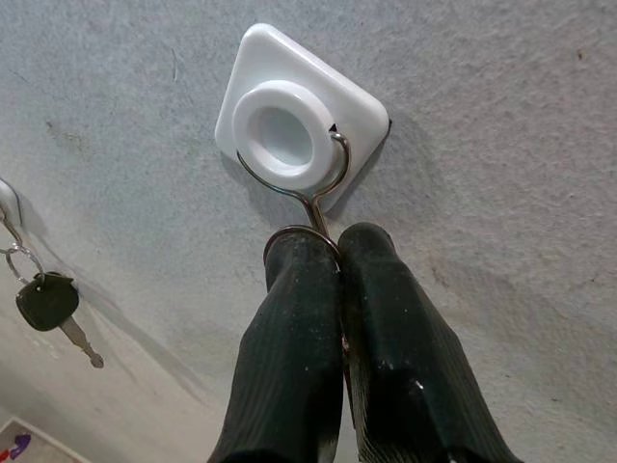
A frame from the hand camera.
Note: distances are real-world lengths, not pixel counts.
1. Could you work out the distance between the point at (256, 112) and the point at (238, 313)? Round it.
0.11 metres
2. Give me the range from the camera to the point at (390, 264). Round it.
0.09 metres
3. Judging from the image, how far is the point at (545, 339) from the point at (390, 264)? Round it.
0.06 metres
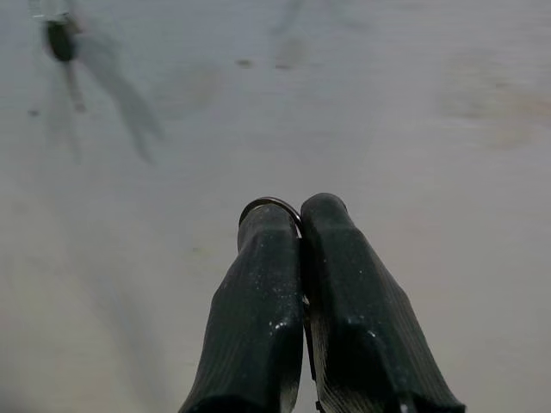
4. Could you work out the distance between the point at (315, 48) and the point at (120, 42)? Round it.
0.17 metres
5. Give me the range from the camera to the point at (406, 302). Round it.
0.06 metres
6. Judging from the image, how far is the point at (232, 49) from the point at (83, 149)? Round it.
0.20 metres
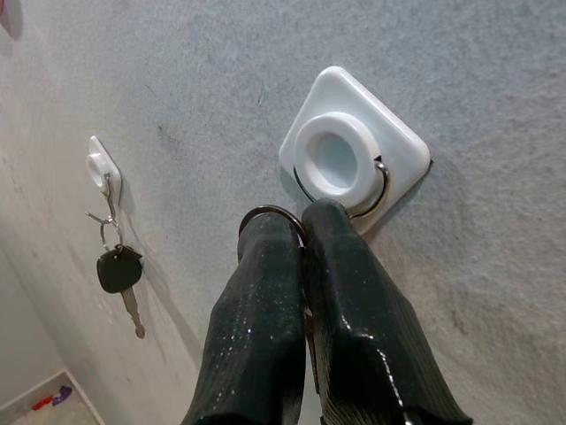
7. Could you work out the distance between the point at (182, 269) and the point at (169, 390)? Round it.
0.21 metres
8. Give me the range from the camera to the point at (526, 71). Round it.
0.07 metres
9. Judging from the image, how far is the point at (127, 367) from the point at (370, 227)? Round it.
0.50 metres
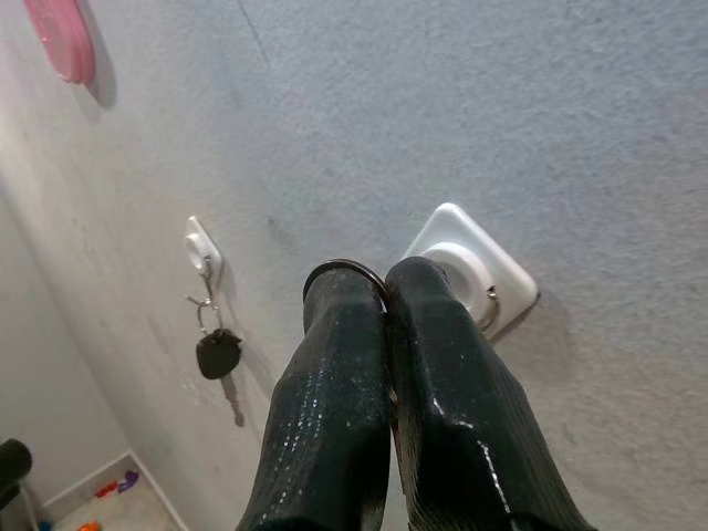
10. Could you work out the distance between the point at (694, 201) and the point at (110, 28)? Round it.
0.34 metres
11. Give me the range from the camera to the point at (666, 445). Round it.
0.12 metres
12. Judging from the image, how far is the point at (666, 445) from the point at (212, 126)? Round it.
0.24 metres
